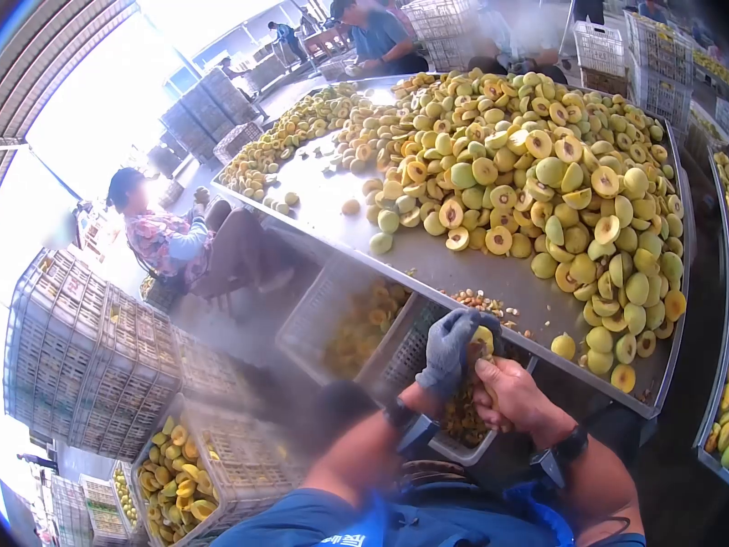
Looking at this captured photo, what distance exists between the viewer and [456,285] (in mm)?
598

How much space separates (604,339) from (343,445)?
0.498 meters

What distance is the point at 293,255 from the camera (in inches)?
57.47

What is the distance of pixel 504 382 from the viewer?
302 mm

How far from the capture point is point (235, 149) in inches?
79.47

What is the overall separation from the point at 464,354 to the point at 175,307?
2.364 meters

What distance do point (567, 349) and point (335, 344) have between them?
799 mm

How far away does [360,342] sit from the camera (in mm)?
950

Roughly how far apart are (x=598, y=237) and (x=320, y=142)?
124.4 cm

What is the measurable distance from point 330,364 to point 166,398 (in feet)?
2.000

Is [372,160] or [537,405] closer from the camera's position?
[537,405]

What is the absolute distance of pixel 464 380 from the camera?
36.4 centimetres

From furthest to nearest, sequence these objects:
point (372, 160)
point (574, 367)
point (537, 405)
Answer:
1. point (372, 160)
2. point (574, 367)
3. point (537, 405)

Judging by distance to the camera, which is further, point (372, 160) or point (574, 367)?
point (372, 160)

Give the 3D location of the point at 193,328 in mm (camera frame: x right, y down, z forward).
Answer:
(-1386, 436, 1932)

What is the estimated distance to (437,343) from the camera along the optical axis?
0.372m

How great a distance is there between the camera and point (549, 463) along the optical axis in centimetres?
22.4

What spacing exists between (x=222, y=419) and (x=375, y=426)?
57.2cm

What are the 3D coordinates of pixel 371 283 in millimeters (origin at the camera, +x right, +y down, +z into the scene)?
(26, 35, 994)

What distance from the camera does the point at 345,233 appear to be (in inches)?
32.72

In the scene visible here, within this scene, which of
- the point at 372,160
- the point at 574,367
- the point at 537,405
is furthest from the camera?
the point at 372,160

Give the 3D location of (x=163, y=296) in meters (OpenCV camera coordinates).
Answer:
(-1.870, 0.201, 2.110)
